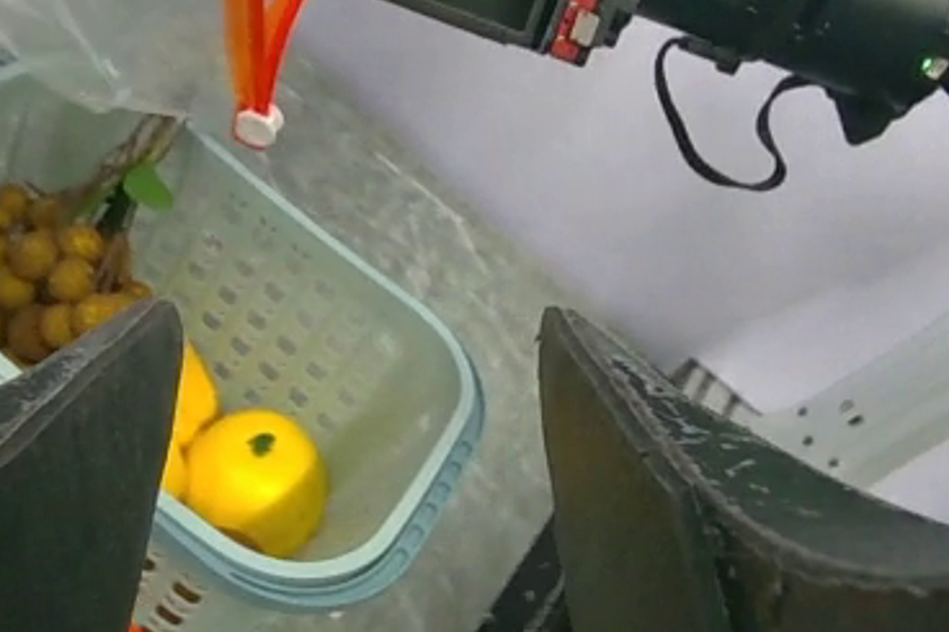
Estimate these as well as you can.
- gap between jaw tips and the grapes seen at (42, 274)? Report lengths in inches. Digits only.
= 14.5
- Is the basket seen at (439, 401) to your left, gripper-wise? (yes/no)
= no
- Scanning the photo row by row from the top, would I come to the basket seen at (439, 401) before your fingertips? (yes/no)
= no
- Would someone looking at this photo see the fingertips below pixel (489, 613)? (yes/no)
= no
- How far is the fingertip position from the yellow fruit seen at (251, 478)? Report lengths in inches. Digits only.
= 15.5
